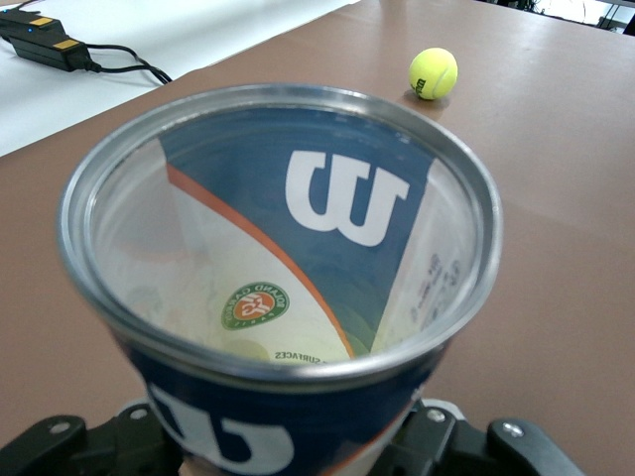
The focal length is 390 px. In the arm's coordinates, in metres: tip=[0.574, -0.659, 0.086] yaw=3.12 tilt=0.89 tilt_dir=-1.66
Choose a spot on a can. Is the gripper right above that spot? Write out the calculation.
Can: at (283, 247)
Where the gripper would land: (293, 453)
Offset right in the picture ~ -0.007 m
Offset up in the picture ~ 0.026 m
Picture right, in the arm's axes = (cos(yaw), sin(yaw)) = (cos(3.12), sin(3.12)) = (-1.000, 0.022)
Picture up, in the arm's axes = (-sin(yaw), cos(yaw)) = (-0.022, -1.000)
Move = offset right * picture right + offset up * picture up = -0.007 * (-1.000, 0.022) + 0.026 * (-0.022, -1.000) = (0.006, -0.026) m
Goal = tip + move = (0.574, -0.659) + (0.006, -0.026) = (0.580, -0.685) m
Length of the move = sqrt(0.006**2 + (-0.026)**2) = 0.027 m
Lined up (within 0.02 m)? 0.027 >= 0.02, so no
